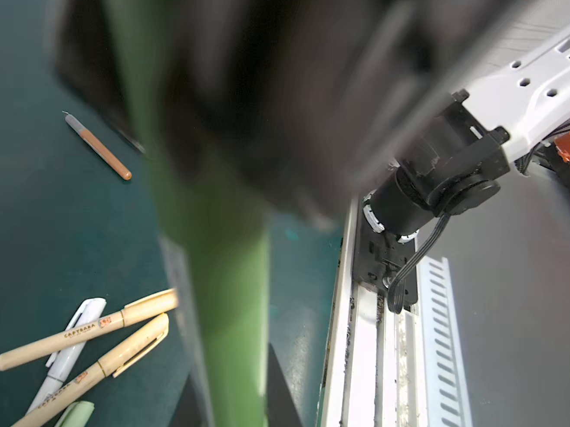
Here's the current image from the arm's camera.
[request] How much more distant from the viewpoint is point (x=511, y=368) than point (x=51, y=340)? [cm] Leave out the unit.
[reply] 17.0
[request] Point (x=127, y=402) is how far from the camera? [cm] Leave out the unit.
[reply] 20.4
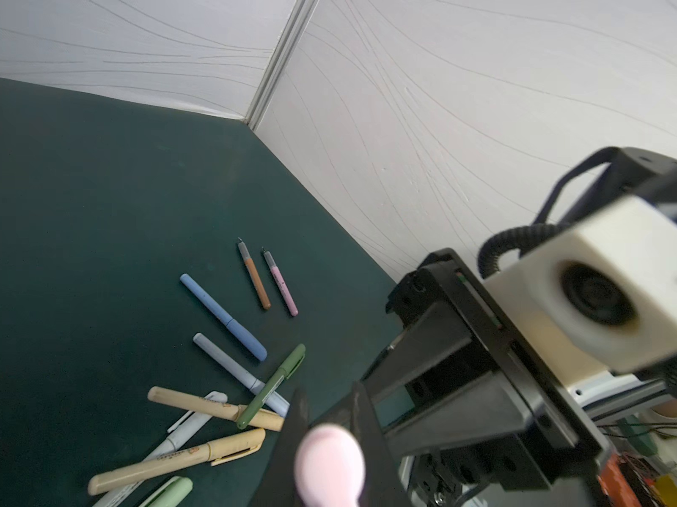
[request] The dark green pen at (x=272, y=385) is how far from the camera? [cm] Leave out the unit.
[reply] 30.2
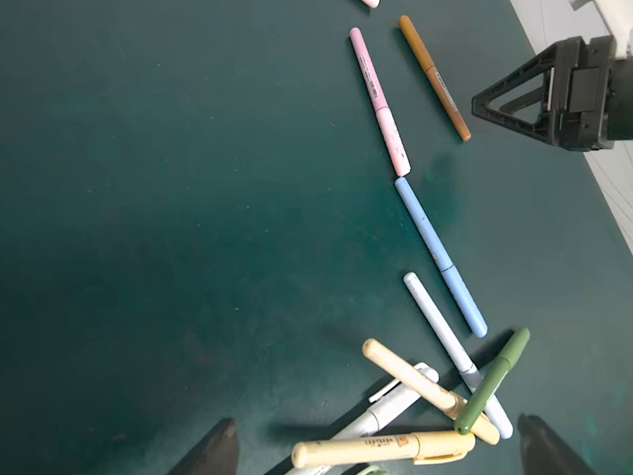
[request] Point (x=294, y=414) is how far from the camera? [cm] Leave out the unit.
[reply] 19.6
